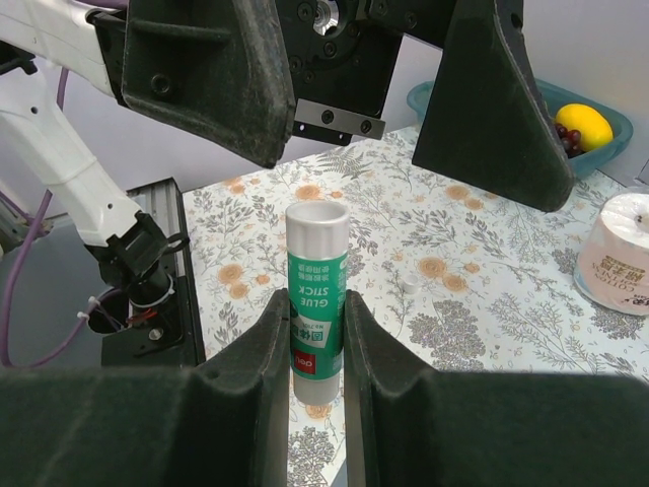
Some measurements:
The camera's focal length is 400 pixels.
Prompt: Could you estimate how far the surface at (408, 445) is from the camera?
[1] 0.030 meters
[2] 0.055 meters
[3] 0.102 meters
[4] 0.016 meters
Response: [1] 0.030 meters

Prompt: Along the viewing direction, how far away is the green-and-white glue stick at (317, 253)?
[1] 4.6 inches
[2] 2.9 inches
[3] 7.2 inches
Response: [1] 4.6 inches

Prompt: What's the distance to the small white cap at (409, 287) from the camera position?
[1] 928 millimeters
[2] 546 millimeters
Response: [2] 546 millimeters

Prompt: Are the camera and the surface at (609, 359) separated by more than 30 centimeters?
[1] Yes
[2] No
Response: [1] Yes

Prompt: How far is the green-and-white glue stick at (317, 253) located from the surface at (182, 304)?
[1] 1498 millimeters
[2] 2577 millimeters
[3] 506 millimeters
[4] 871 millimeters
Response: [3] 506 millimeters

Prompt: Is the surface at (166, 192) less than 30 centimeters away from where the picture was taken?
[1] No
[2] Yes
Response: [1] No

